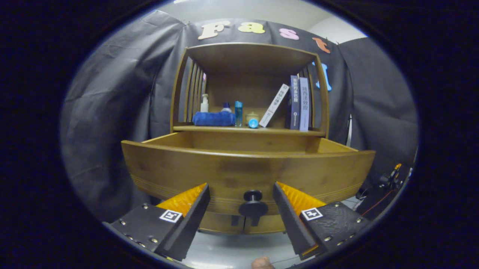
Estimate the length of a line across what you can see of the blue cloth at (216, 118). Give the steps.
Real span ≈ 16.7 cm
Edge pixels: (192, 118), (234, 118)
Span in pixels = 234 - 192 = 42 px
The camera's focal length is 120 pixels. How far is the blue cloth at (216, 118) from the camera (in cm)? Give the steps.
Depth = focal length · real span / span in pixels = 120 · 16.7 / 42 = 47.7 cm
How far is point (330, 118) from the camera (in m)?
0.737
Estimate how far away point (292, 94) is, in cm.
45.1
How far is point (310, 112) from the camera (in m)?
0.463
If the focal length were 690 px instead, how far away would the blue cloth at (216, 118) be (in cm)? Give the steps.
Depth = focal length · real span / span in pixels = 690 · 16.7 / 42 = 274.4 cm
